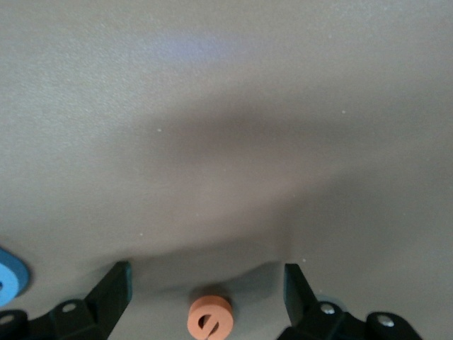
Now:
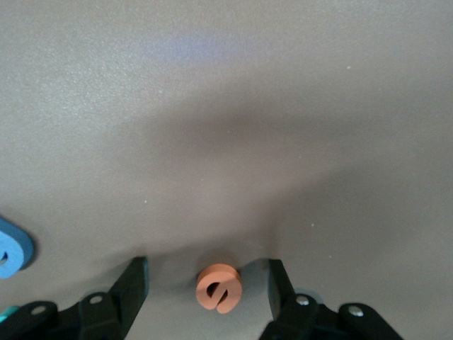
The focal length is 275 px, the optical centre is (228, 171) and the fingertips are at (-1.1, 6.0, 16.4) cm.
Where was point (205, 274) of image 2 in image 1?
[197, 306]
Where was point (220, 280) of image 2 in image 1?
[211, 313]
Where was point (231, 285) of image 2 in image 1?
[222, 317]
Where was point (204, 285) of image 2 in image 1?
[196, 317]
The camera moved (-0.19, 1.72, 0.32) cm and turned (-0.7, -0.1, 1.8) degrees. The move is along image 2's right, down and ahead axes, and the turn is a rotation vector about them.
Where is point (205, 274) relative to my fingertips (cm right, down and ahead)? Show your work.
Match in image 1: (197, 306)
Lens distortion: small
Without the rotation = (197, 306) rotated by (0.7, 0.1, -1.8) degrees = (202, 303)
Parallax in y = 303 - 274 = 29 px
Pixels from centre = 303 - 171 = 132 px
Depth = (focal length · move down - pixels from centre · move ahead) / parallax = (275 · 1.72 - 132 · 0.32) / 29 = (473 - 42.24) / 29 = 430.76 / 29 = 14.9 cm
Right of the camera = (x - centre x) · depth / focal length = (205 - 228) · 14.9 / 275 = -1.2 cm
Down from the camera = (y - centre y) · depth / focal length = (274 - 171) · 14.9 / 275 = 5.6 cm
Offset = (right, down, depth) - fingertips = (-1.2, 5.6, 14.9) - (-1.1, 6.0, 16.4) = (-0.1, -0.4, -1.5) cm
Between the fingers? yes
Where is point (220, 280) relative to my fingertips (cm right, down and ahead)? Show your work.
Match in image 1: (211, 313)
Lens distortion: small
Without the rotation = (211, 313) rotated by (0.7, 0.1, -1.8) degrees = (216, 309)
Parallax in y = 309 - 280 = 29 px
Pixels from centre = 309 - 171 = 138 px
Depth = (focal length · move down - pixels from centre · move ahead) / parallax = (275 · 1.72 - 138 · 0.32) / 29 = (473 - 44.16) / 29 = 428.84 / 29 = 14.8 cm
Right of the camera = (x - centre x) · depth / focal length = (220 - 228) · 14.8 / 275 = -0.4 cm
Down from the camera = (y - centre y) · depth / focal length = (280 - 171) · 14.8 / 275 = 5.9 cm
Offset = (right, down, depth) - fingertips = (-0.4, 5.9, 14.8) - (-1.1, 6.0, 16.4) = (0.7, -0.1, -1.6) cm
Between the fingers? yes
